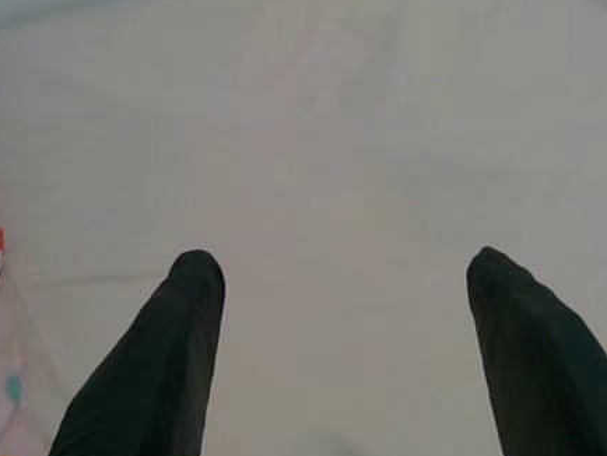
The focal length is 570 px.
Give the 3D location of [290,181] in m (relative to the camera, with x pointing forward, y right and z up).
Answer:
(0.575, -0.014, 0.048)

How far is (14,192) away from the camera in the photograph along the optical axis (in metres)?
0.573

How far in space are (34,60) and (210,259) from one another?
0.762m

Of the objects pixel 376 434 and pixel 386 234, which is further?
pixel 386 234

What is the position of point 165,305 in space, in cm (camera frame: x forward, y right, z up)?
(8.4, -2.0, -1.1)

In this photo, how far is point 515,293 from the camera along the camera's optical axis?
0.091 metres

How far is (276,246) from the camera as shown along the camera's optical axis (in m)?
0.521

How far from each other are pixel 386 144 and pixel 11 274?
0.386 metres

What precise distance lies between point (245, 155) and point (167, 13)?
34.0cm

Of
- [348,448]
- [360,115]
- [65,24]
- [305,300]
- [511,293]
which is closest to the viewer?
[511,293]

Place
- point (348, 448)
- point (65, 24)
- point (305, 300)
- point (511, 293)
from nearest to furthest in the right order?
point (511, 293) → point (348, 448) → point (305, 300) → point (65, 24)

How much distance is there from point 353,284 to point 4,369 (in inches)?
10.58

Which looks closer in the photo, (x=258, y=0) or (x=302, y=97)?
(x=302, y=97)

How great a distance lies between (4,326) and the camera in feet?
1.382

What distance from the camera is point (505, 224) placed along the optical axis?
0.530m

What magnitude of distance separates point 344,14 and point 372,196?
364 millimetres

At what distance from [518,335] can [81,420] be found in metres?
0.060

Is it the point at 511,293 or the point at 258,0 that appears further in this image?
the point at 258,0

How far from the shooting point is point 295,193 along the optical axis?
0.563 metres

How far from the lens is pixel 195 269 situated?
0.099 meters

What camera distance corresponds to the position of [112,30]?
0.781m

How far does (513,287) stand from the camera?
92 millimetres

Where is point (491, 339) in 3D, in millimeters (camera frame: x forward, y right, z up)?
(95, 31, -18)
